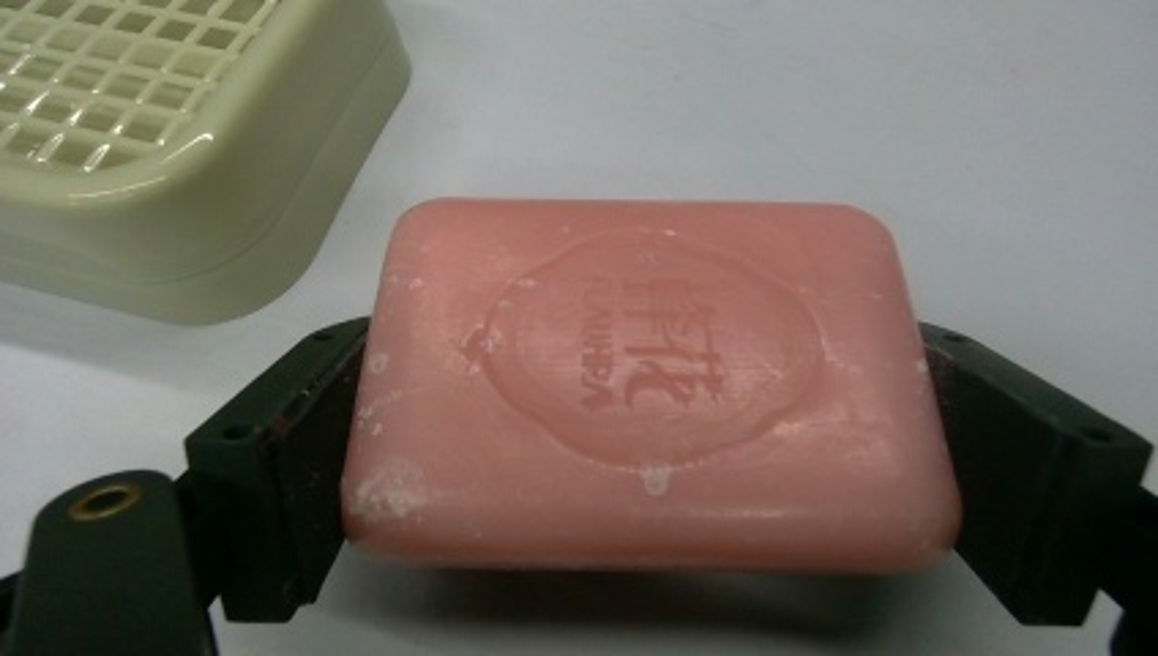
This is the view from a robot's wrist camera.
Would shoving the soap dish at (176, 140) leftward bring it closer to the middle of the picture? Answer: no
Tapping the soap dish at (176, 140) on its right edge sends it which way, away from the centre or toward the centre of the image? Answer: away from the centre
